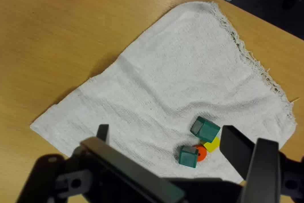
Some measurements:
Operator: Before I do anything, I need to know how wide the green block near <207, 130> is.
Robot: It's about 4.8 centimeters across.
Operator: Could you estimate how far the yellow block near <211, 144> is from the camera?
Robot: Approximately 43.9 centimeters.
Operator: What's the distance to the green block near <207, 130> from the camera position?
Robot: Depth: 40.5 centimeters.
